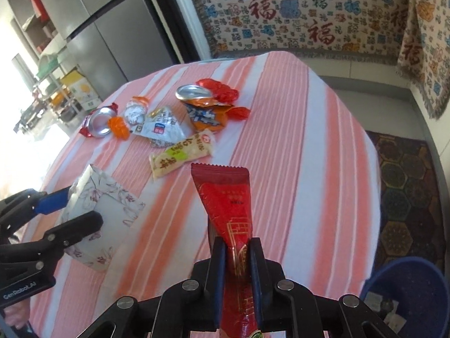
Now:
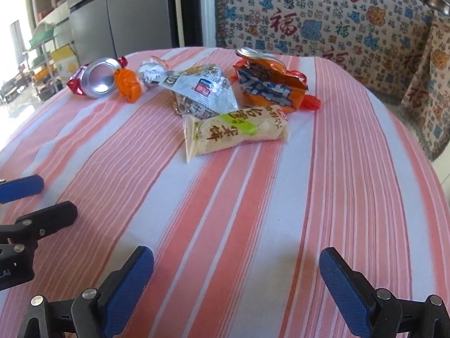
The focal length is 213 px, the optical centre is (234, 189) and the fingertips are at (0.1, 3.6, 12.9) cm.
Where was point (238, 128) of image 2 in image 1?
[176, 158]
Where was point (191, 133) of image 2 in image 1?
[152, 165]
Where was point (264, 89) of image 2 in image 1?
[201, 115]
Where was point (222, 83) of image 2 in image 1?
[170, 122]
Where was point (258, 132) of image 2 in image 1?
[189, 157]
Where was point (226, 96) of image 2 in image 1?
[174, 130]
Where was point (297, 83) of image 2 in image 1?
[218, 107]
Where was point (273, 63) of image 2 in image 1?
[195, 101]
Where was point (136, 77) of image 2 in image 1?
[123, 121]
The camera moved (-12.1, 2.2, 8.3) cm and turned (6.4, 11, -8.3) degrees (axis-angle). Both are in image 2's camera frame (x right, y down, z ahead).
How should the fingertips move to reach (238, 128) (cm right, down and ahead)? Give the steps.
In image 1: (176, 158)
Lens distortion: small
Without the rotation = (176, 158) rotated by (-6.4, -11, 8.3) degrees = (134, 169)
Parallax in x = 134 - 238 = -104 px
Pixels from centre = 134 - 234 = -100 px
Depth = (focal length * move right - pixels from centre * move ahead) / parallax = (213 * (-12.1) - (-100) * 8.3) / (-104) = (-2577.3 - (-830)) / (-104) = -1747.3 / (-104) = 16.8 cm
Right of the camera = (x - centre x) * depth / focal length = (238 - 234) * 16.8 / 213 = 0.3 cm
Down from the camera = (y - centre y) * depth / focal length = (128 - 189) * 16.8 / 213 = -4.8 cm
Offset = (right, down, depth) - fingertips = (0.3, -4.8, 16.8) - (0.1, 3.6, 12.9) = (0.2, -8.4, 3.9) cm
Between the fingers? no
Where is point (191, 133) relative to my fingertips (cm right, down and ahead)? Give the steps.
In image 1: (152, 165)
Lens distortion: too large to triangulate
Depth ≈ 16.2 cm
Right of the camera ≈ -3.4 cm
Down from the camera ≈ -4.5 cm
Offset = (right, down, depth) - fingertips = (-3.4, -4.5, 16.2) - (0.1, 3.6, 12.9) = (-3.5, -8.1, 3.3) cm
Between the fingers? no
